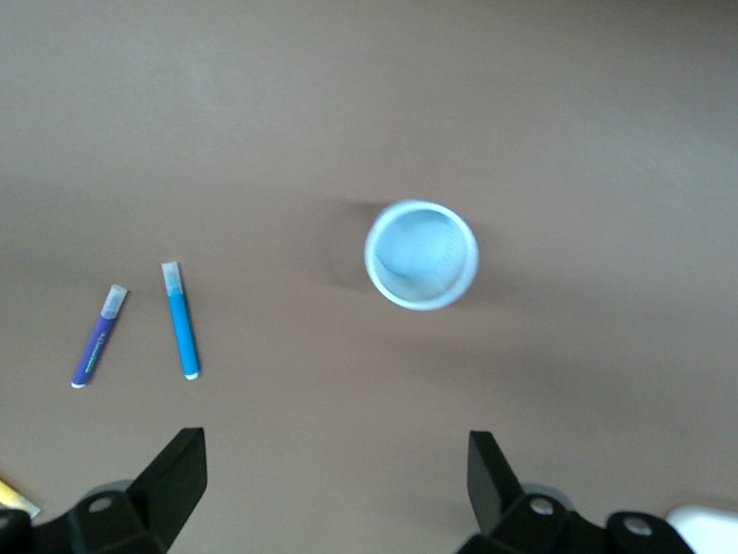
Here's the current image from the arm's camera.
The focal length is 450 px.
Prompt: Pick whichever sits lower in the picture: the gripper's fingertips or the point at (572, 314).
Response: In the picture, the gripper's fingertips appear lower than the point at (572, 314).

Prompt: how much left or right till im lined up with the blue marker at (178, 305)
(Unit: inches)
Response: Probably 7.6 in left.

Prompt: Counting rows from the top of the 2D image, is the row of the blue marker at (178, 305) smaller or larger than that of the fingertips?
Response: The row number is smaller for the blue marker at (178, 305).

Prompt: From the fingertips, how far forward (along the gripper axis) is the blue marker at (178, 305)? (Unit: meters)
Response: Close to 0.315 m.

